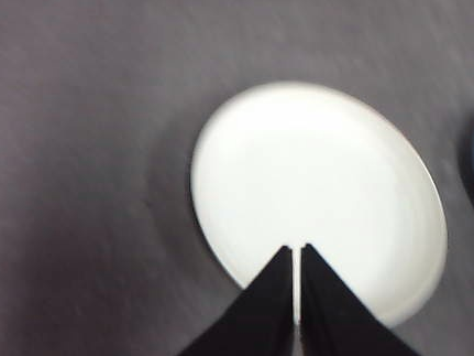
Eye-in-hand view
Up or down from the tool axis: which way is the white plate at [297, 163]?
down
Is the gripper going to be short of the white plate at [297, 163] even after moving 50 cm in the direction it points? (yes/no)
no
